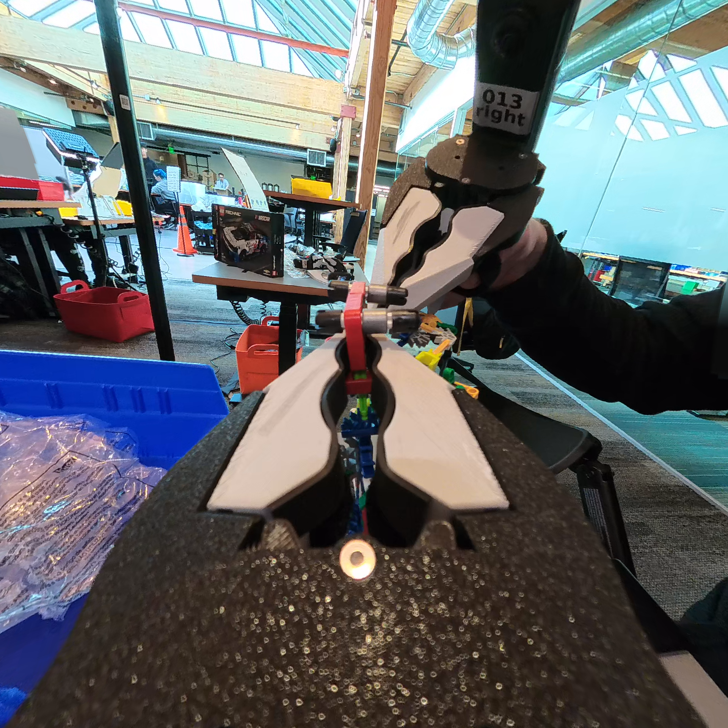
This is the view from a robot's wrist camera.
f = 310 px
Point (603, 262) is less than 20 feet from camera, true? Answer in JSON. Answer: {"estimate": true}
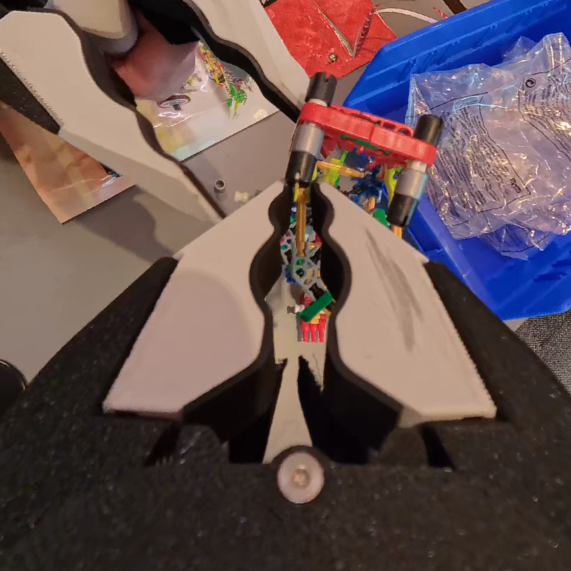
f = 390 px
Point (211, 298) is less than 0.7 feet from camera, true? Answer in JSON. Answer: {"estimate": true}
